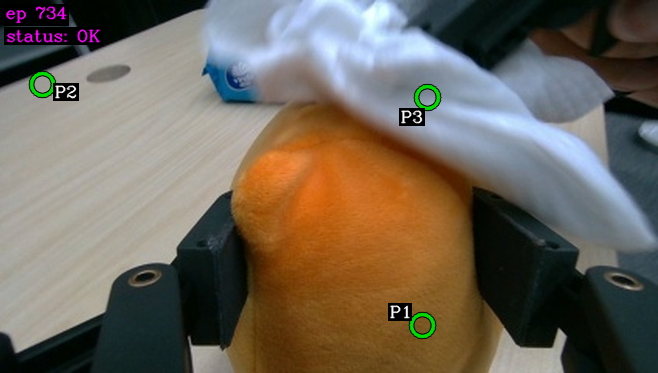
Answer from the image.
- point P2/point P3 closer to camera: point P3
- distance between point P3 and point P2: 19.1 in
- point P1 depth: 3.0 in
